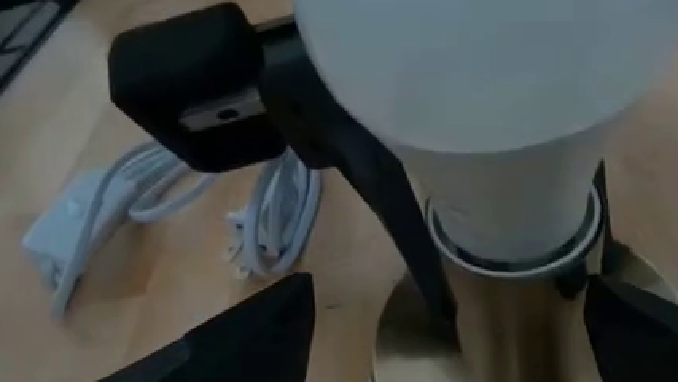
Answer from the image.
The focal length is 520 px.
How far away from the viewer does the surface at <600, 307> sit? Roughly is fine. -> 4 in
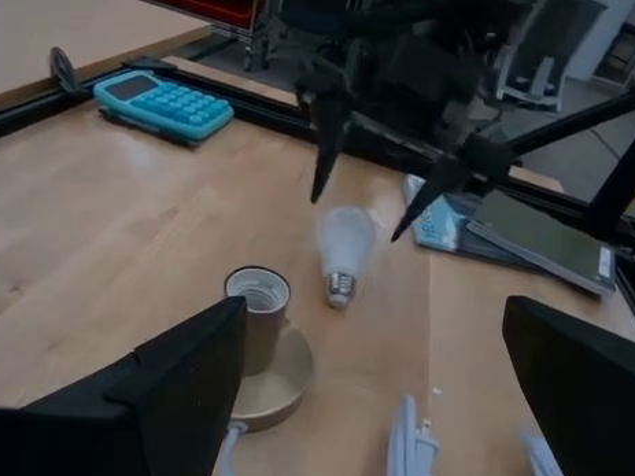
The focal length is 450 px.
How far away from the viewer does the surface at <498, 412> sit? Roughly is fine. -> 14 in
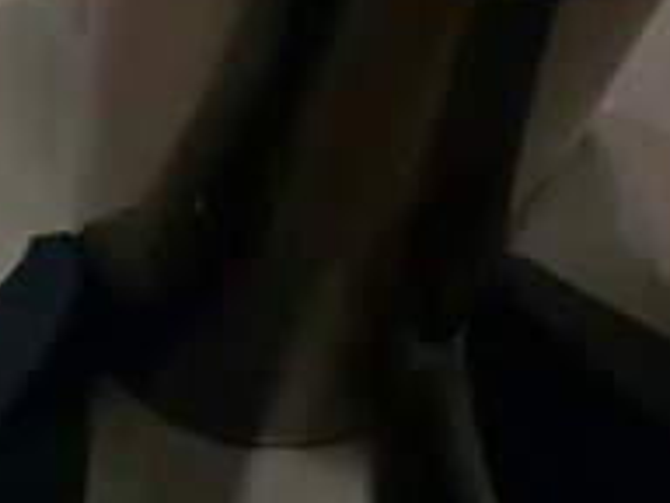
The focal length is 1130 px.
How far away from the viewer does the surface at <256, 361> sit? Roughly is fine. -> 4 in
